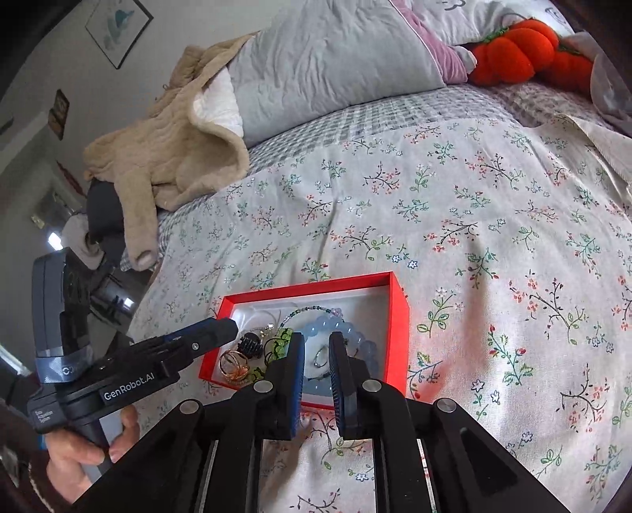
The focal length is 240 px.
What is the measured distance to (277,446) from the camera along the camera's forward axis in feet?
0.597

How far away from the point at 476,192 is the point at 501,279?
0.139 metres

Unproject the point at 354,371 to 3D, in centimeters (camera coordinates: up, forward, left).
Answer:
(-3.6, 8.9, -1.4)

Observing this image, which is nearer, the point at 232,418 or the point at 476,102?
the point at 232,418

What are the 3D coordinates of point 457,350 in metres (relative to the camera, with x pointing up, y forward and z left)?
(-0.055, 0.158, -0.106)

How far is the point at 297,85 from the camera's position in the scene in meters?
0.493

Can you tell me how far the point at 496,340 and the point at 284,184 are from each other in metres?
0.382

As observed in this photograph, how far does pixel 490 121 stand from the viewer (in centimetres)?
24.4

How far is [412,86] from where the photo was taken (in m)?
0.419

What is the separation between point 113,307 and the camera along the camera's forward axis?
171.7cm

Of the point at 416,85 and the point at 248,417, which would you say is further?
the point at 416,85

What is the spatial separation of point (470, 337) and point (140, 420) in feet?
1.519

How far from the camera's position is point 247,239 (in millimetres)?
428

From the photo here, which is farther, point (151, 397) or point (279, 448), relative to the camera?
point (151, 397)

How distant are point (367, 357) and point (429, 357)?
5.9cm

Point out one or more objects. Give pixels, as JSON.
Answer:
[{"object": "small silver ring", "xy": [321, 357]}]

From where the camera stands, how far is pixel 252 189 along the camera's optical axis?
446 mm

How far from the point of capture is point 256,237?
0.417 metres
